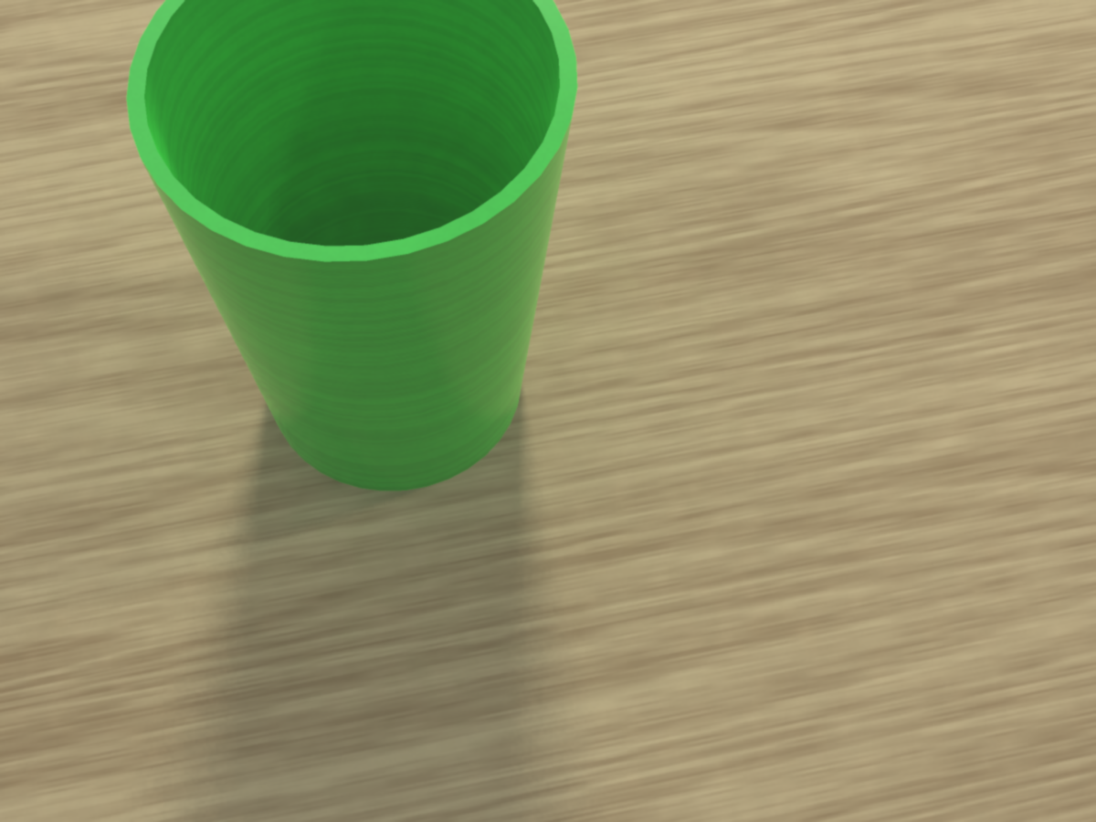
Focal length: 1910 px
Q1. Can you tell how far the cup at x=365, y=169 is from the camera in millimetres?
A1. 389 mm

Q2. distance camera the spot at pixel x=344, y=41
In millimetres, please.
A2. 362 mm

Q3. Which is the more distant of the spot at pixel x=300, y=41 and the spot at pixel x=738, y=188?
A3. The spot at pixel x=738, y=188

